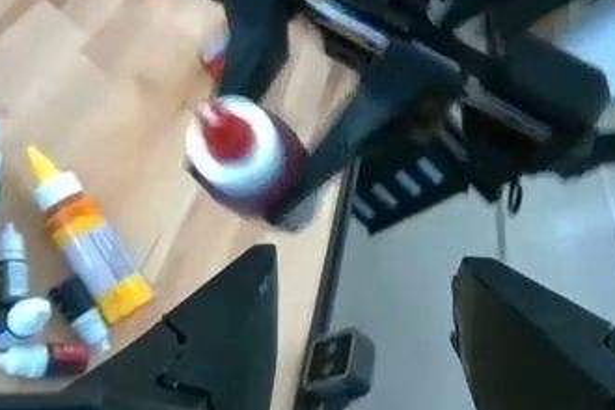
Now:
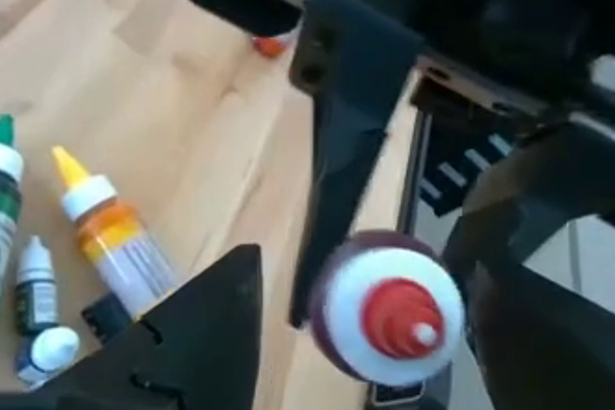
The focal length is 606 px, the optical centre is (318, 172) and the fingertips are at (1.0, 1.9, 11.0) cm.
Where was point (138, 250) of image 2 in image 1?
[103, 239]
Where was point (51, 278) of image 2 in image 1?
[23, 259]
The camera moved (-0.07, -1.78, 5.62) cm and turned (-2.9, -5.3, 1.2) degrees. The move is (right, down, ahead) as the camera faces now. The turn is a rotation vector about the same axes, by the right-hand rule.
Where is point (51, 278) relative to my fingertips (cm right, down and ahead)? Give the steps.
Same point in image 1: (23, 259)
Lens distortion: small
Corrected for the turn = (23, 259) rotated by (2.9, 5.3, -1.2) degrees = (93, 230)
Shift in y = 230 − 278 = -48 px
Pixels from centre = 230 − 172 = 58 px
Depth = (focal length × move down − pixels from centre × move ahead) ÷ shift = (606 × (-1.78) − 58 × 5.62) ÷ (-48) = (-1078.68 − 325.96) ÷ (-48) = -1404.64 ÷ (-48) = 29.3 cm
Right of the camera = (x − centre x) × depth ÷ focal length = (51 − 318) × 29.3 ÷ 606 = -12.9 cm
Down from the camera = (y − centre y) × depth ÷ focal length = (278 − 172) × 29.3 ÷ 606 = 5.1 cm
From the fingertips = (right, down, depth) − fingertips = (-12.9, 5.1, 29.3) − (1.0, 1.9, 11.0) = (-13.9, 3.2, 18.3) cm
Between the fingers? no
